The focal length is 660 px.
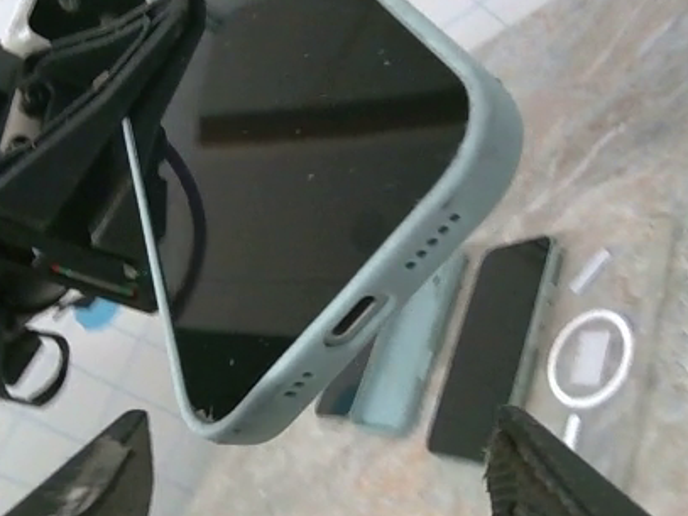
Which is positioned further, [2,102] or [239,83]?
[2,102]

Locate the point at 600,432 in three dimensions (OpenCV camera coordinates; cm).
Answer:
(12.4, 8.4, 33.4)

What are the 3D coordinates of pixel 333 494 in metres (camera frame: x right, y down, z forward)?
(-0.008, 0.176, 0.510)

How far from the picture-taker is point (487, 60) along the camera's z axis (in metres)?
0.670

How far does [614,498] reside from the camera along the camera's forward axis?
70 mm

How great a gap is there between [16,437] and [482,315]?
1.859 ft

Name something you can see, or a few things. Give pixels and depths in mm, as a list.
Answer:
- small white strip (587, 269): 395 mm
- charging port (357, 320): 95 mm
- pale grey-blue case (472, 193): 85 mm

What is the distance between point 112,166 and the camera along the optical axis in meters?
0.193

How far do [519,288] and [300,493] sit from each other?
26.0 centimetres

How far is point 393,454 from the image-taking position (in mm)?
472

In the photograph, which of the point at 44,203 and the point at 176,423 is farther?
the point at 176,423

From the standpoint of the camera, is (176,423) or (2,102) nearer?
(2,102)

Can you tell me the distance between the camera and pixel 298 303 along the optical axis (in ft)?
0.324

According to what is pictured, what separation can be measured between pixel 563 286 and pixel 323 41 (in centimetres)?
32.6

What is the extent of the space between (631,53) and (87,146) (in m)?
0.410

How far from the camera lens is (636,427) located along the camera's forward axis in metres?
0.318

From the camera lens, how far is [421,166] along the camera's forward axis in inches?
3.42

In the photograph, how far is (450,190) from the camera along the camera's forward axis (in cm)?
8.3
